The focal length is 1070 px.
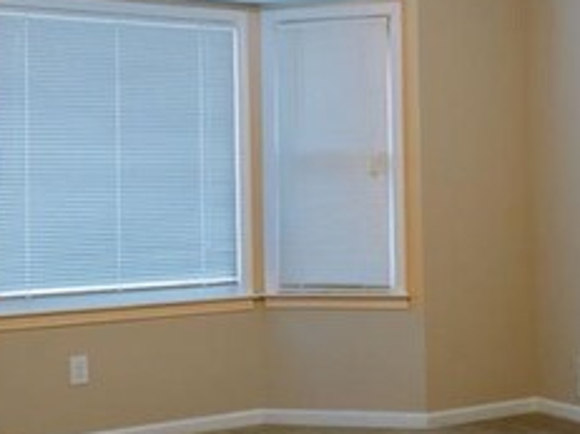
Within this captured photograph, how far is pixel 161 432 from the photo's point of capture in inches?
200

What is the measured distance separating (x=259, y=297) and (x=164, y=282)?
0.47 meters

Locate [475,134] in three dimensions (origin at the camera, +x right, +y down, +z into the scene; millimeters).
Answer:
(933, -415, 5285)

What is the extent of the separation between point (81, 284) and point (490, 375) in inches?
79.6

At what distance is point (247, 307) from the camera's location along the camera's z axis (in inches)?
210

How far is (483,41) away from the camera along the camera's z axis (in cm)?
530

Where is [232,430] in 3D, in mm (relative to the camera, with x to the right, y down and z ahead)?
(-261, 1000, 5188)

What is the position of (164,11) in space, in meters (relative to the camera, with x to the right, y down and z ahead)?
(-0.59, -0.99, 5.14)

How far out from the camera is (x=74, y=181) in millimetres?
5029

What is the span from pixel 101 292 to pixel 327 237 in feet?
3.60

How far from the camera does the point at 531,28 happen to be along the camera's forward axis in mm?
5372

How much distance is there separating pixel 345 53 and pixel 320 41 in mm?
146

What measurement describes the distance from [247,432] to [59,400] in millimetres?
870

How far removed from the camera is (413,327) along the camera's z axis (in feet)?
16.9

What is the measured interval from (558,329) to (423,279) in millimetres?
753

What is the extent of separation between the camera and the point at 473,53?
5272 millimetres

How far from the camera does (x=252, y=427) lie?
523 centimetres

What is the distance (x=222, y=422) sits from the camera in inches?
206
